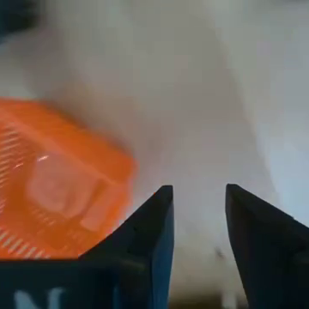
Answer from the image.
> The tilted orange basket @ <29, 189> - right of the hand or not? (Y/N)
N.
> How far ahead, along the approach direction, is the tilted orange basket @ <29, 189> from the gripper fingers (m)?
0.112m in the pointing direction.
